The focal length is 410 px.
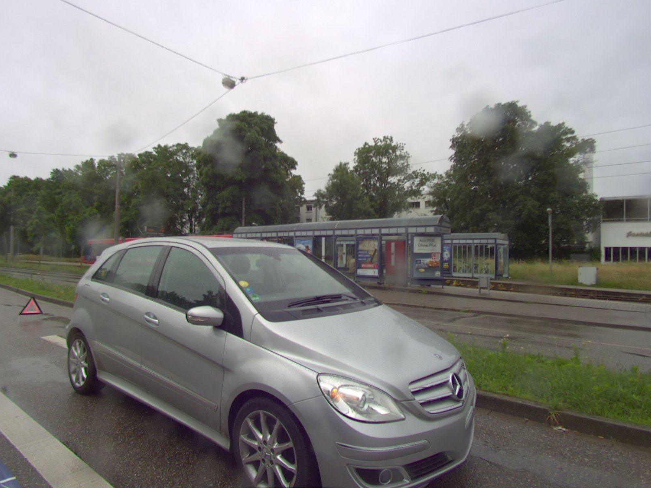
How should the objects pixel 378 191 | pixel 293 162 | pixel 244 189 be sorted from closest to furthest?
pixel 244 189
pixel 293 162
pixel 378 191

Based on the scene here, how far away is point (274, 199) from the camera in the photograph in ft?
166

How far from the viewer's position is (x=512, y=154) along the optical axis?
1765 inches

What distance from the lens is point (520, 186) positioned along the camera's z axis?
165ft

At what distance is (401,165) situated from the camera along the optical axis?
63.9m

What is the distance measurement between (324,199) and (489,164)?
69.0ft

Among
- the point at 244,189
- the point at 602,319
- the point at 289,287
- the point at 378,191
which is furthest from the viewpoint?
the point at 378,191

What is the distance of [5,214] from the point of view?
43365 mm

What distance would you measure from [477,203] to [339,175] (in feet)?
59.9

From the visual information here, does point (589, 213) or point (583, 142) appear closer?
point (589, 213)

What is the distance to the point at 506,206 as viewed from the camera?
157 ft

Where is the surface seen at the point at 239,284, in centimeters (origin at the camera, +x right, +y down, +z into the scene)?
(-89, 40, 411)

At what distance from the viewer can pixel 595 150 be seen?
53649 mm

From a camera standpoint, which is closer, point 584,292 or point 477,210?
point 584,292

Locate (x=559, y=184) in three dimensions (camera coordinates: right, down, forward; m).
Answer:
(23.73, -5.96, 43.26)

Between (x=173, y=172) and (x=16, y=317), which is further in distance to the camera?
(x=173, y=172)

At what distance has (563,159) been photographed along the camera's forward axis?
44360 millimetres

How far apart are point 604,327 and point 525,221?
1400 inches

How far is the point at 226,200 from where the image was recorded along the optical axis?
46077mm

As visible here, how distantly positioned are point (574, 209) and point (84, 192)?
258 ft

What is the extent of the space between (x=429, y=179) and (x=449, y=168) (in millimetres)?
18497

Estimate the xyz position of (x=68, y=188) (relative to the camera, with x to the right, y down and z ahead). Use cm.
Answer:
(-4816, -1015, 7263)

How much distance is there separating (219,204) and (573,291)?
3620 cm
